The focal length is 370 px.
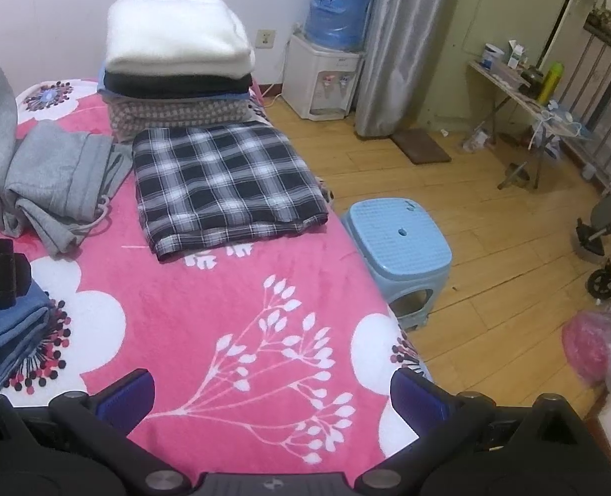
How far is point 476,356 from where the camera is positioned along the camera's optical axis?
101.5 cm

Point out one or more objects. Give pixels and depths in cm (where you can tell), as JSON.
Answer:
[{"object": "wheelchair", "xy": [603, 283]}, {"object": "pink flowered bedspread", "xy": [228, 310], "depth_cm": 38.8}, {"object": "folded plaid shirt", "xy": [223, 186], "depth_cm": 45.9}, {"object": "water dispenser", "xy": [327, 77]}, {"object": "light blue stool", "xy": [396, 249], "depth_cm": 83.1}, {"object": "curtain", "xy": [406, 31], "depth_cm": 124.9}]

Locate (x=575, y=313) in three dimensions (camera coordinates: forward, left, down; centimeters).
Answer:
(123.1, -113.8, 24.0)

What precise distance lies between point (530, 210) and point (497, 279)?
2.123 feet

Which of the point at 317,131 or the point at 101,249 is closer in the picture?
the point at 101,249

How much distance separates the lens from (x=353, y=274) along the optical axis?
0.457m

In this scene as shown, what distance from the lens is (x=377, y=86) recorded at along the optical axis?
4.718 ft

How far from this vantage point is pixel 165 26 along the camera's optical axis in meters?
0.445

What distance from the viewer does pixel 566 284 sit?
1.328m

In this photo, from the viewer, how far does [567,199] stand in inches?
72.19

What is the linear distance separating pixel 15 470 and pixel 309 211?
0.438m

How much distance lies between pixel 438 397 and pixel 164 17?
1.943 feet

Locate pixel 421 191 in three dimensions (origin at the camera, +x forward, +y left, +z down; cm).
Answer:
(146.6, -47.9, -23.6)

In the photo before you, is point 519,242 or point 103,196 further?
point 519,242

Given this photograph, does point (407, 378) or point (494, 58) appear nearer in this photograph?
point (407, 378)

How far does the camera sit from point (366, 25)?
4.413 ft

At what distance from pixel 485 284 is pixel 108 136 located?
1.221 m

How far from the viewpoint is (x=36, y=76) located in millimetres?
1055
